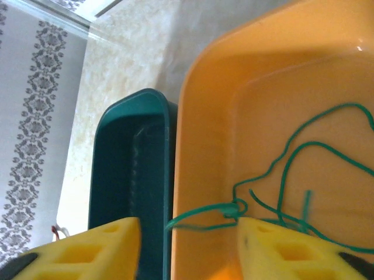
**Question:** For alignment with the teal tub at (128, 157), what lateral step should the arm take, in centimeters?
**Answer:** 8.8 cm left

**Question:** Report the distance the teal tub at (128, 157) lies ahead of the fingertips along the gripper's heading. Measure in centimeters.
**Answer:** approximately 23.7 cm

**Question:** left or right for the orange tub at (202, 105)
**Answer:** right

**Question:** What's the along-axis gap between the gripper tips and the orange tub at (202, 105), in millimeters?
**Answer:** approximately 140 mm

